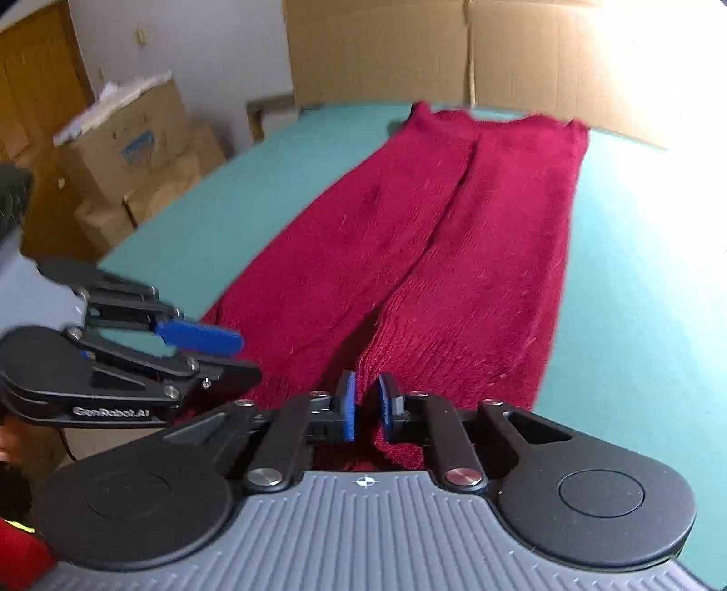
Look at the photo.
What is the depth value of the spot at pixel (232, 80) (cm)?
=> About 84.8 cm from the camera.
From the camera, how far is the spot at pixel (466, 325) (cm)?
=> Approximately 18.6 cm.
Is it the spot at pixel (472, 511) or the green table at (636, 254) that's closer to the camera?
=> The spot at pixel (472, 511), by the look of it.
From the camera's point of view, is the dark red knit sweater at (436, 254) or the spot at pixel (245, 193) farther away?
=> The spot at pixel (245, 193) is further away.
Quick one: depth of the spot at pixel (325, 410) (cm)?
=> It's about 9.5 cm away.
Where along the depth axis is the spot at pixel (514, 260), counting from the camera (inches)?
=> It's 8.6 in away.
